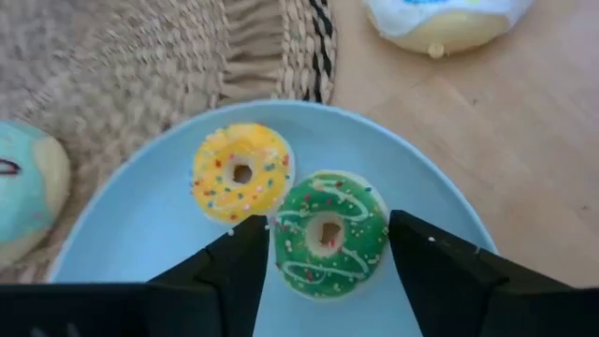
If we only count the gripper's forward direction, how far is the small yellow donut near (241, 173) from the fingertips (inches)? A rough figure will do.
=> 1 in
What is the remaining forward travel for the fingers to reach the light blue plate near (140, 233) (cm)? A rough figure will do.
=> 3 cm
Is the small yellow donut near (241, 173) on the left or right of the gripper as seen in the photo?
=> Left
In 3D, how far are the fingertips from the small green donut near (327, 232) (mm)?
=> 5 mm
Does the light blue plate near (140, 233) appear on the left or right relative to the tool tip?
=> Left
